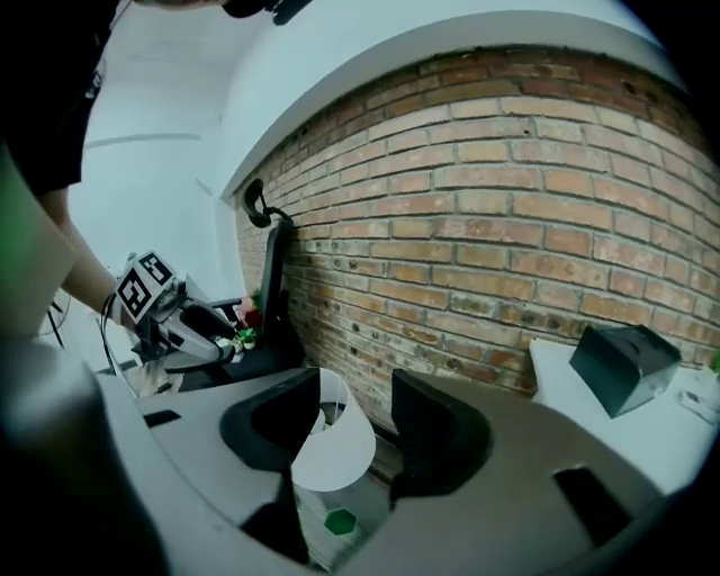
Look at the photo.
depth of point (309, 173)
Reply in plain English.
24.0 inches.
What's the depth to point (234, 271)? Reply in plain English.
I'd estimate 59.8 inches.
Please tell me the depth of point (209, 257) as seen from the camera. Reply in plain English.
The camera is 53.1 inches from point (209, 257).
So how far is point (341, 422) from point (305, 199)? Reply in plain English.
I'd say 29.5 inches.
